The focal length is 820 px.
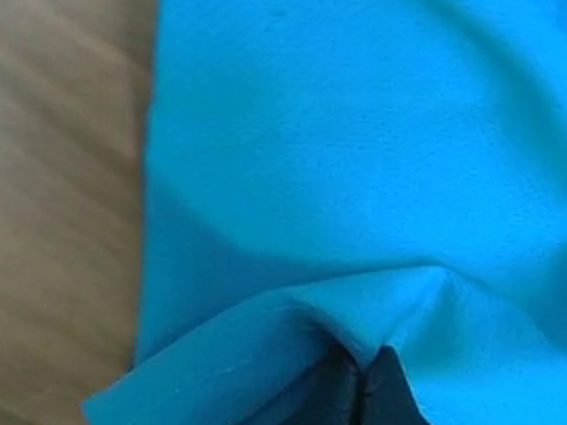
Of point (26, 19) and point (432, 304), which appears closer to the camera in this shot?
point (26, 19)

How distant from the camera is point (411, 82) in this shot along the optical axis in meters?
0.135

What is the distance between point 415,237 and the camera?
14.3 centimetres

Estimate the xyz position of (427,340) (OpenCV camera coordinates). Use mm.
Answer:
(27, 23, 148)

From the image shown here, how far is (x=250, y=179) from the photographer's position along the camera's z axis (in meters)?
0.135

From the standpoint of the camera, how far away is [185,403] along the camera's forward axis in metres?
0.140

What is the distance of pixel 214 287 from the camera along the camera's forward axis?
14.1cm

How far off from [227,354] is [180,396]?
0.42 inches

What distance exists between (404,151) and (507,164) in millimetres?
19

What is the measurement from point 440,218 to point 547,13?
39 millimetres

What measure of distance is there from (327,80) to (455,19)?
0.075 feet

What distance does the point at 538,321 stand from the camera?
0.498 feet

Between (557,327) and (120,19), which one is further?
(557,327)

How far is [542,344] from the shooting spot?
0.152 metres

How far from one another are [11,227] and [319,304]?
5.0 cm

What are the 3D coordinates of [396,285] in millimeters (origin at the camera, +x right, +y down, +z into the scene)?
(20, 13, 142)

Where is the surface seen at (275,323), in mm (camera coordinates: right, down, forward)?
(-1, 19, 139)

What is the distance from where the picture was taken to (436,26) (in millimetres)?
133

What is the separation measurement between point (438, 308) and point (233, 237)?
0.131 ft

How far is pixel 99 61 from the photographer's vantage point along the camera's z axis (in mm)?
127
